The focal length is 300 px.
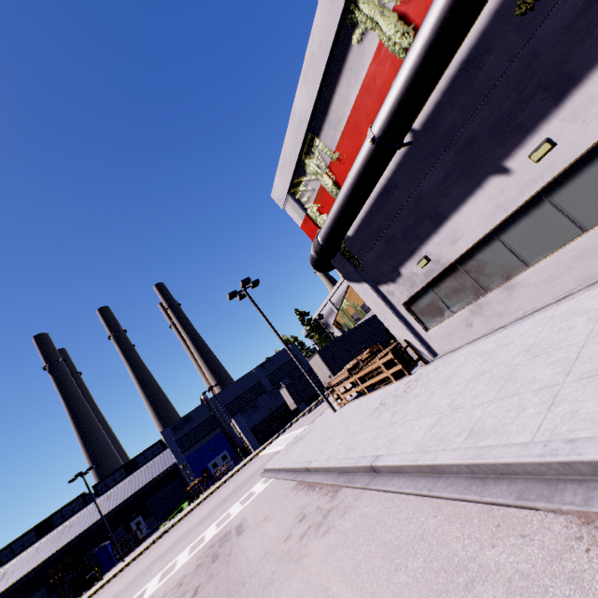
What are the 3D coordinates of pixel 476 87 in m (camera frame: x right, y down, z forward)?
(4.39, -5.25, 7.41)

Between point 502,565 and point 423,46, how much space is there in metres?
9.19

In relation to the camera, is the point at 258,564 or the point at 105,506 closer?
the point at 258,564

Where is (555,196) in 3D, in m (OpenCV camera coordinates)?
(6.26, -2.50, 7.30)

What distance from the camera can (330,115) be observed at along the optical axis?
432 inches

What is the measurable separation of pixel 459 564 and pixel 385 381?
11336 millimetres

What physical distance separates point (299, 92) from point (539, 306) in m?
10.9

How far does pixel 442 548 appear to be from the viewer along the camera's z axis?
3.59 m

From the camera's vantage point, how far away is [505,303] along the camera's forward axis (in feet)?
30.2

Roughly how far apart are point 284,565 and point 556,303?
358 inches

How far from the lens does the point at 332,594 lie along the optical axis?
4.25 m

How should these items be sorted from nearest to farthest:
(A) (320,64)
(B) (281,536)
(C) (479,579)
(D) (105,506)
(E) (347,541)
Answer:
(C) (479,579) < (E) (347,541) < (B) (281,536) < (A) (320,64) < (D) (105,506)

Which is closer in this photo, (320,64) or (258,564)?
(258,564)

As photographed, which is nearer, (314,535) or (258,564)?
(314,535)

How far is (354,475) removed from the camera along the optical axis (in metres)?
7.46

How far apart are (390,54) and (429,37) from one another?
2.29m

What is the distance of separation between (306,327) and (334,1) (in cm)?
4496

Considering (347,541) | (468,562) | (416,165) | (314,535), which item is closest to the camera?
(468,562)

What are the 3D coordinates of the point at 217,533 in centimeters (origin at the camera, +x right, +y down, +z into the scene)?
(-352, 1012, 1288)

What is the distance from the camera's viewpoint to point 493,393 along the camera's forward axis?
5531 mm

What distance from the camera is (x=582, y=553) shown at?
250 centimetres

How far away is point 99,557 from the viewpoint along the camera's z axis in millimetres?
36344

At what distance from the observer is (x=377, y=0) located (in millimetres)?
8141
